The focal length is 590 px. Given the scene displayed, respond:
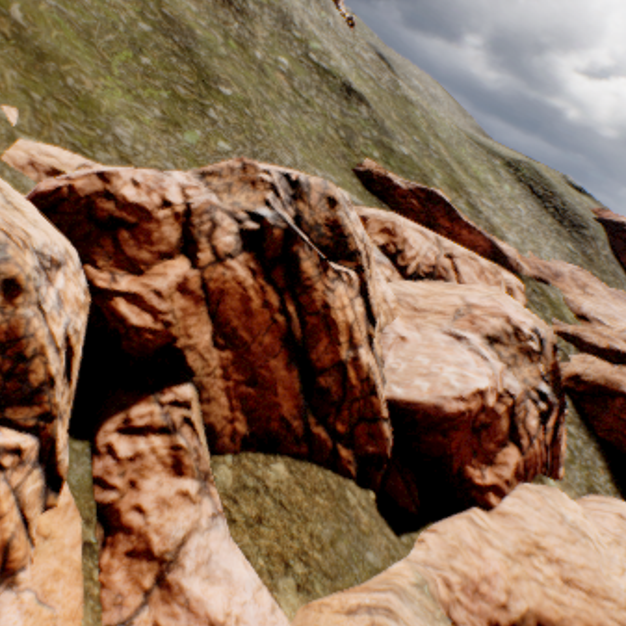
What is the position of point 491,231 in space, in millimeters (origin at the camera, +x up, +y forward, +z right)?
(8187, 59407, 16954)

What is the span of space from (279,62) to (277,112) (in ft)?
33.2

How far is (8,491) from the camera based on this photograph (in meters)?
13.1

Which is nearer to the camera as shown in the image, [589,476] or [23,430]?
[23,430]

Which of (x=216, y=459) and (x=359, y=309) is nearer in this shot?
(x=216, y=459)

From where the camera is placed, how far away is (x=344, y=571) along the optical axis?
21113 mm

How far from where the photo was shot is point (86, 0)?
117 ft

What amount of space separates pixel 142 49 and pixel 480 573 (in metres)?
34.6

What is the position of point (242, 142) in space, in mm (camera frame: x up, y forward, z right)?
(11130, 37406, -4688)

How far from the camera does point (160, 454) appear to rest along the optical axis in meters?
18.1

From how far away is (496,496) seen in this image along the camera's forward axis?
28.1 m

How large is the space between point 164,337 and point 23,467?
6.59 meters

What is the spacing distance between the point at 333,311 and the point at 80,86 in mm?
18015

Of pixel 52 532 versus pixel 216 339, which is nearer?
pixel 52 532

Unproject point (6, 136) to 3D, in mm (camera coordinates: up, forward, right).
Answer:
(7482, 23412, -12990)

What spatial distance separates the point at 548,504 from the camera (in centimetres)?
2923

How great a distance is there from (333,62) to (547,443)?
142ft

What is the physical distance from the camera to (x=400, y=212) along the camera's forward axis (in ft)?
162

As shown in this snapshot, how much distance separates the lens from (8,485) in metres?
13.2

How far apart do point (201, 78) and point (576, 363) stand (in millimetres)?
35384

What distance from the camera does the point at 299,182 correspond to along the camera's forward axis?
25.8 m

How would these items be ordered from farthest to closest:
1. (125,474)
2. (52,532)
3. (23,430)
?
1. (125,474)
2. (52,532)
3. (23,430)

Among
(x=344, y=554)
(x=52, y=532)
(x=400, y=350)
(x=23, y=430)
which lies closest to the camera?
(x=23, y=430)
